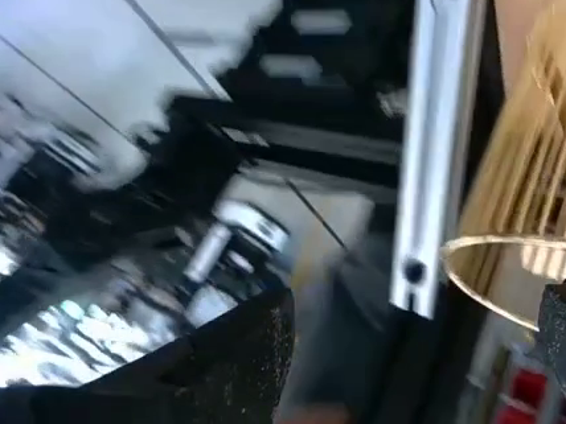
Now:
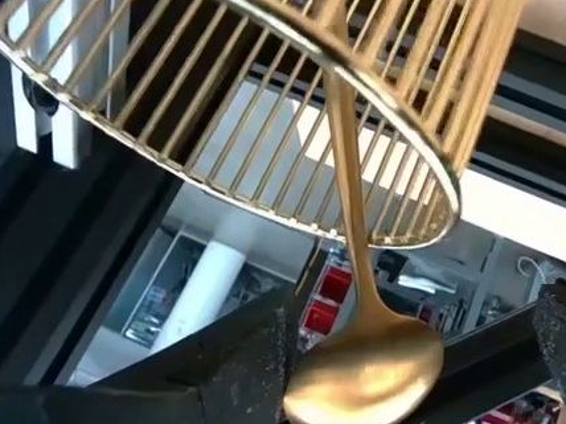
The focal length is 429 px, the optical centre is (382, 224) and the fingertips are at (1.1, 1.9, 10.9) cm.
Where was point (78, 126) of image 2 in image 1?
[434, 290]
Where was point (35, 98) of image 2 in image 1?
[407, 276]
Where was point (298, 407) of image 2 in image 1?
out of view
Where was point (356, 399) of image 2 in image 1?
out of view
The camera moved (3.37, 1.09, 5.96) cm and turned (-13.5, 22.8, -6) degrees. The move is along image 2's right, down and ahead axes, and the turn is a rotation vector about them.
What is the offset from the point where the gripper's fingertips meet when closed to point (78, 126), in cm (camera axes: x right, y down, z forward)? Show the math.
In image 1: (434, 290)
Lens distortion: small
With the camera's turn undone = (434, 290) rotated by (13.5, -22.8, 6) degrees = (258, 184)
Parallax in x = 258 - 78 = 180 px
Pixels from centre = 258 - 382 = -124 px
Depth = (focal length · move right - pixels from centre · move ahead) / parallax = (429 · 3.37 - (-124) · 5.96) / 180 = (1445.73 - (-739.04)) / 180 = 2184.77 / 180 = 12.1 cm
Right of the camera ≈ -8.7 cm
Down from the camera ≈ -2.8 cm
Offset = (right, down, depth) - fingertips = (-8.7, -2.8, 12.1) - (1.1, 1.9, 10.9) = (-9.8, -4.7, 1.2) cm
Between the fingers? no
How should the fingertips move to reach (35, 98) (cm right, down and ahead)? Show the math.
In image 1: (407, 276)
Lens distortion: small
With the camera's turn undone = (407, 276) rotated by (13.5, -22.8, 6) degrees = (229, 166)
Parallax in x = 229 - 35 = 194 px
Pixels from centre = 229 - 382 = -153 px
Depth = (focal length · move right - pixels from centre · move ahead) / parallax = (429 · 3.37 - (-153) · 5.96) / 194 = (1445.73 - (-911.88)) / 194 = 2357.61 / 194 = 12.2 cm
Right of the camera = (x - centre x) · depth / focal length = (35 - 382) · 12.2 / 429 = -9.9 cm
Down from the camera = (y - centre y) · depth / focal length = (98 - 224) · 12.2 / 429 = -3.6 cm
Offset = (right, down, depth) - fingertips = (-9.9, -3.6, 12.2) - (1.1, 1.9, 10.9) = (-11.0, -5.5, 1.3) cm
Between the fingers? no
